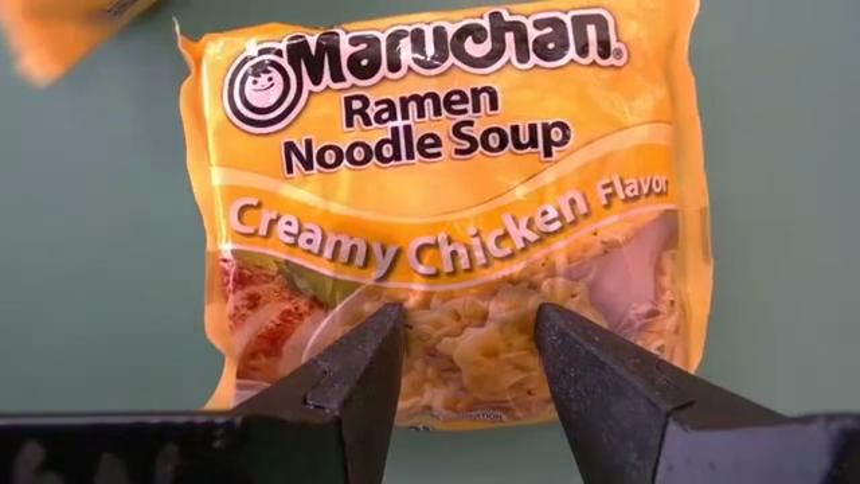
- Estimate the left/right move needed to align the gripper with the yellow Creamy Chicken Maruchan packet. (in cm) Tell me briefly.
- About 0.8cm left.
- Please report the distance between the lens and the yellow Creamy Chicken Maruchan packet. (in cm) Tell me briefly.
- That's 9.7cm.
